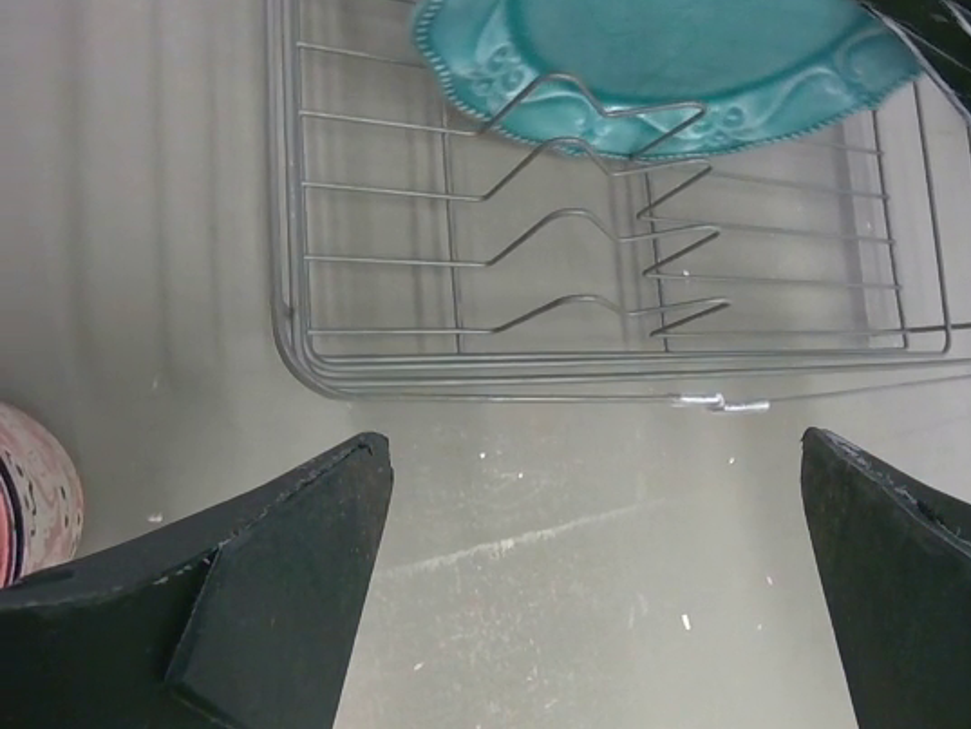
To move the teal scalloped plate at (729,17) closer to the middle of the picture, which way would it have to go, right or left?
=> left
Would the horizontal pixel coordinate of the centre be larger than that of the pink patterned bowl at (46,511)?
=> yes
